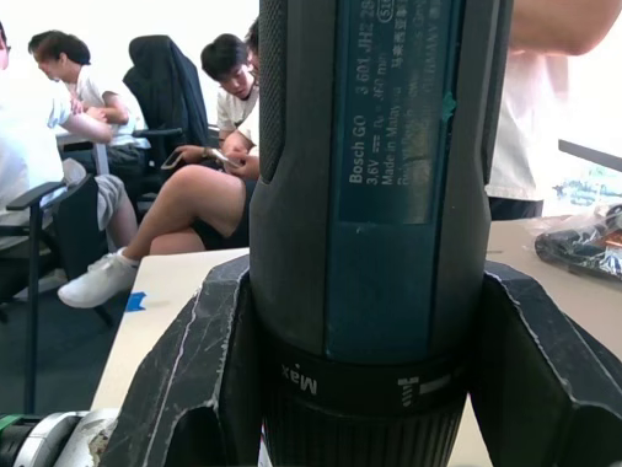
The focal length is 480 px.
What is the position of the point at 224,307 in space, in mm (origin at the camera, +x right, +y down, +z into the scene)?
(-12, 11, 71)

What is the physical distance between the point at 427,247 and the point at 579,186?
1072mm

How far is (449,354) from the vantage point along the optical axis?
72mm

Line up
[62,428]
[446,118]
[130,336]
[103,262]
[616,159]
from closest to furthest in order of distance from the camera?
[446,118] → [62,428] → [130,336] → [616,159] → [103,262]

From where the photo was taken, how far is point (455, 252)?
0.07 m

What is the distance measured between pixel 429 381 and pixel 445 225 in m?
0.02

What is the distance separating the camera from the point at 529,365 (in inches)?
2.43

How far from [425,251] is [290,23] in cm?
3.4

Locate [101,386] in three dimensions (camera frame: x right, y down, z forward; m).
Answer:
(-0.177, 0.129, 0.418)

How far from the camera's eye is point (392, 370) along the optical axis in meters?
0.07

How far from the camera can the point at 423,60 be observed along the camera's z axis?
0.06 meters

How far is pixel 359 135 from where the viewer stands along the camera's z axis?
0.06 m

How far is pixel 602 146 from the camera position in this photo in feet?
3.08

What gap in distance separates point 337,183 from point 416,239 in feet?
0.04

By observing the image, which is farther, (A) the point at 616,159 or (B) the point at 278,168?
(A) the point at 616,159

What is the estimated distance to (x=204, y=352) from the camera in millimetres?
63

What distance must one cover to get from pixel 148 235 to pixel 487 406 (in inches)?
53.57

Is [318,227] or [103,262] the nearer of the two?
[318,227]

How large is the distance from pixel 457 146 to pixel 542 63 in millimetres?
924

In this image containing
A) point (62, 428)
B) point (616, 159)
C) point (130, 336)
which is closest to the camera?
point (62, 428)

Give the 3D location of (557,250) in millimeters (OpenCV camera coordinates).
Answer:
(309, 21, 596)

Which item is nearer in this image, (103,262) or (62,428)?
(62,428)

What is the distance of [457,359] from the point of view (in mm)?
74
